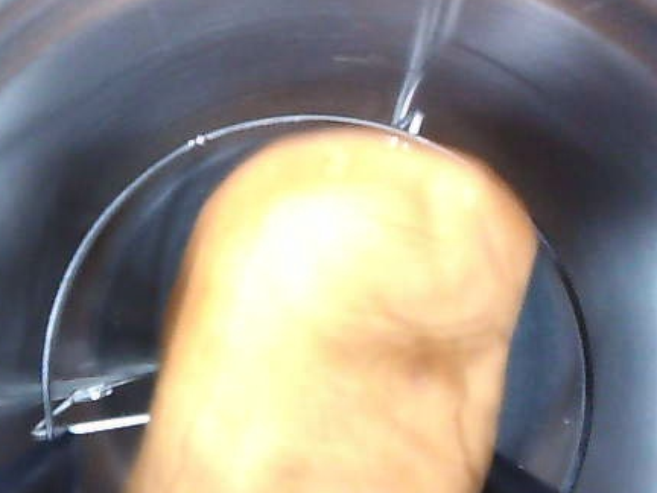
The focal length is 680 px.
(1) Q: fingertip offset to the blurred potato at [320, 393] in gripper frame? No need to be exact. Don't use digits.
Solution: right by one centimetre, up by three centimetres, back by two centimetres
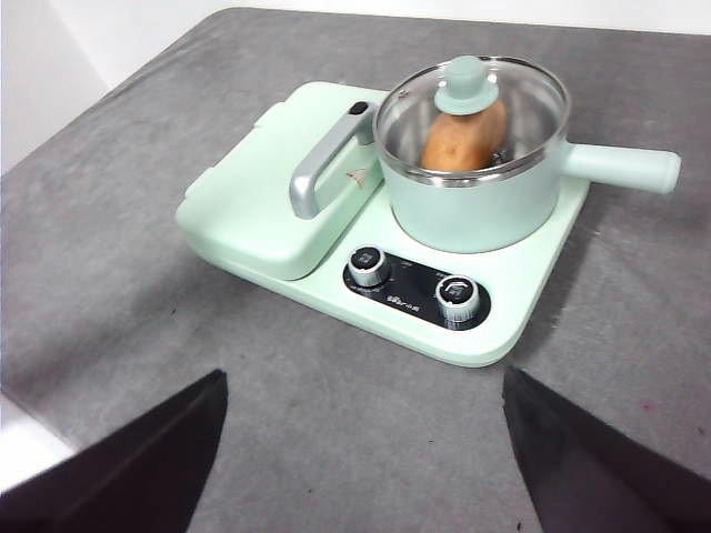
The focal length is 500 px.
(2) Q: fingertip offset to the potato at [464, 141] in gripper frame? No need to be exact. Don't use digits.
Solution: right by eight centimetres, up by two centimetres, forward by thirty-one centimetres
